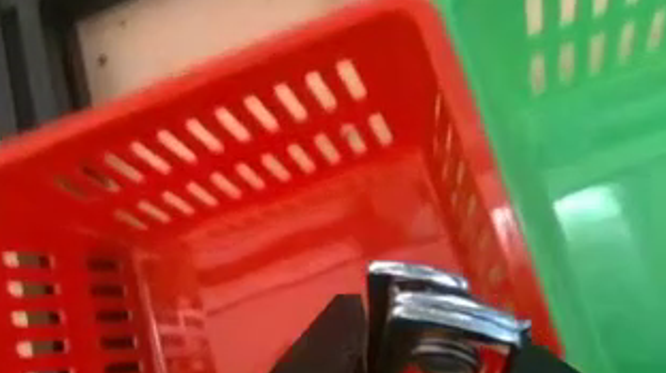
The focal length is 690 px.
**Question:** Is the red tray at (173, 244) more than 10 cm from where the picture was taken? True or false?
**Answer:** true

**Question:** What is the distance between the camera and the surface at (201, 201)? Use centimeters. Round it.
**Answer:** roughly 18 cm

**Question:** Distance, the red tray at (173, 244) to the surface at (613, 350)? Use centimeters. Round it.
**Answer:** roughly 12 cm

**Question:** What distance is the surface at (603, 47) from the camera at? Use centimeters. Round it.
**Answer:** roughly 16 cm

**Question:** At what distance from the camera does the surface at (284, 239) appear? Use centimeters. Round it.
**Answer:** roughly 18 cm

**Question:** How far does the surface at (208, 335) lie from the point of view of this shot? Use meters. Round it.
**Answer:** roughly 0.18 m

